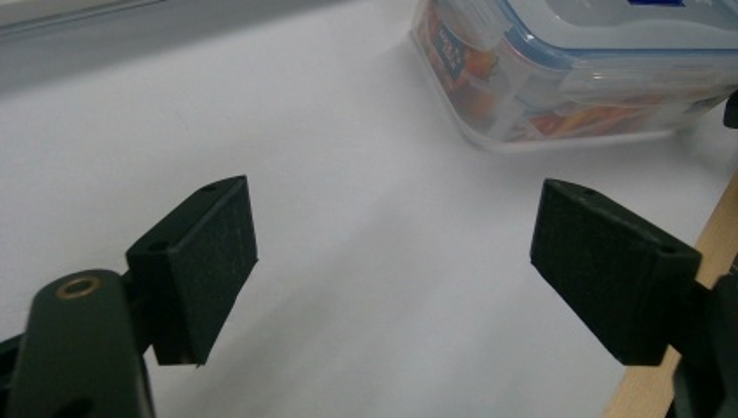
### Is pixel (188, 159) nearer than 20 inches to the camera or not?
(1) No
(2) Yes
(2)

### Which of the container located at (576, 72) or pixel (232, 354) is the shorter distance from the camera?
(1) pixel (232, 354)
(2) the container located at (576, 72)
(1)

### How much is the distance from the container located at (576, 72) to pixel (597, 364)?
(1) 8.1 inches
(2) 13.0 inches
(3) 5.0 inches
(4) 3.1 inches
(3)

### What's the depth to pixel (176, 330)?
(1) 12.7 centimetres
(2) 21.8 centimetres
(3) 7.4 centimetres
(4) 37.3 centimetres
(3)

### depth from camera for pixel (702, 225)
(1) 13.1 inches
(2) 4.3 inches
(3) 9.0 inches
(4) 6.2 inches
(3)

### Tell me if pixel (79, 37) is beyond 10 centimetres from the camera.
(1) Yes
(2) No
(1)

